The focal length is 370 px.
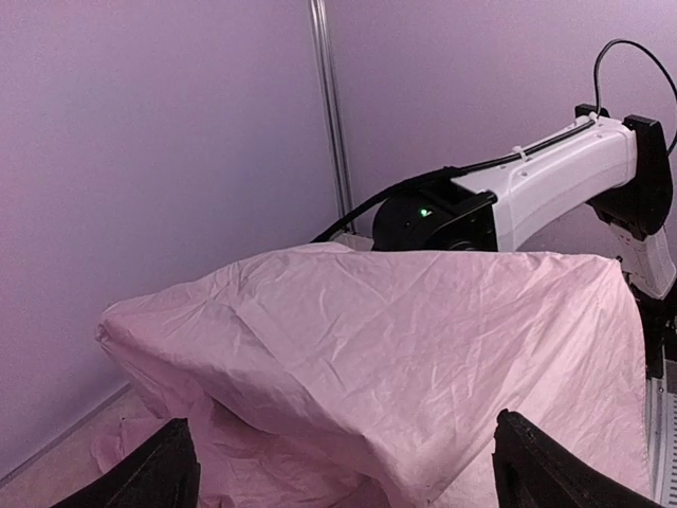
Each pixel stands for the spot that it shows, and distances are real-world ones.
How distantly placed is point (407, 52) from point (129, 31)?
0.567m

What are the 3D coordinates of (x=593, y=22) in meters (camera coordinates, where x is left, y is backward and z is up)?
(-0.464, -0.477, 0.423)

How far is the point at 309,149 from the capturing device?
2.925ft

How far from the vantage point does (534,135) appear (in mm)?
661

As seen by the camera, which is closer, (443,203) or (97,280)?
(443,203)

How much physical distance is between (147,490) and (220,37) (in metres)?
0.739

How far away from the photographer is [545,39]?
0.552m

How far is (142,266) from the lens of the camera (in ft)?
1.924

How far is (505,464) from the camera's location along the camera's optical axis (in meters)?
0.084

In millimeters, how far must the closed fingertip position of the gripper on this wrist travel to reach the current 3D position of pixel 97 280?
579

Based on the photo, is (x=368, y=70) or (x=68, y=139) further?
(x=368, y=70)

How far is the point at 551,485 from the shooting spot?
0.061m

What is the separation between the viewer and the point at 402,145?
2.828ft

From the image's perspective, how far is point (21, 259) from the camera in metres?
0.403

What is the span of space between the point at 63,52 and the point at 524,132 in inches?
32.80

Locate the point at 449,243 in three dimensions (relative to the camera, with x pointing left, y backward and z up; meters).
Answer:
(-0.070, -0.231, 0.007)

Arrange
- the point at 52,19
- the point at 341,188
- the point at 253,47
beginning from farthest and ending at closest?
the point at 341,188, the point at 253,47, the point at 52,19

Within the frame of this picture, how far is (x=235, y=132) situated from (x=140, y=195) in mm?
236

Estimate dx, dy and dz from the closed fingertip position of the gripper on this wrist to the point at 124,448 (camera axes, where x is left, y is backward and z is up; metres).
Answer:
(0.321, -0.345, -0.236)

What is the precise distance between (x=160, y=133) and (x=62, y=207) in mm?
208

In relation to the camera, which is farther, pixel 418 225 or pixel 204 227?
pixel 204 227

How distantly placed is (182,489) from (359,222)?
990 millimetres

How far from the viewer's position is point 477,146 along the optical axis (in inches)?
29.56

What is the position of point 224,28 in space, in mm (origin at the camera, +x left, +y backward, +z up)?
(222, -609, 438)

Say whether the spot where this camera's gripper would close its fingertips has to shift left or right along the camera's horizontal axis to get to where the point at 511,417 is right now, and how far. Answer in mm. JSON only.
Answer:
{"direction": "right", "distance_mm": 45}

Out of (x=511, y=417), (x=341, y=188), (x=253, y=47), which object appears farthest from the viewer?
(x=341, y=188)

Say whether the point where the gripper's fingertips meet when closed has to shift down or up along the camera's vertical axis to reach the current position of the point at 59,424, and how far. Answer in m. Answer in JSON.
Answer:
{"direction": "down", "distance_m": 0.244}
